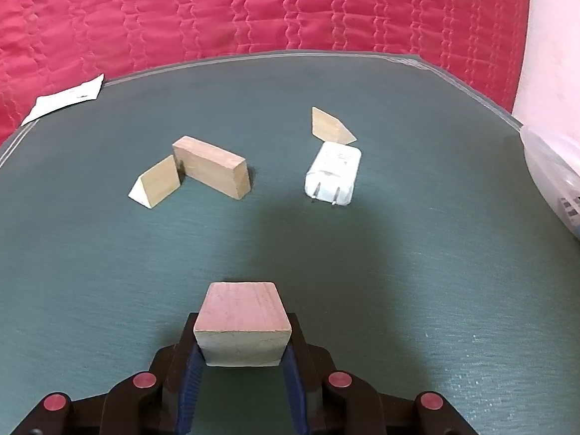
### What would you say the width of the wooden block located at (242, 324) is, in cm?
3.1cm.

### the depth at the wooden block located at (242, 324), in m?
0.097m.

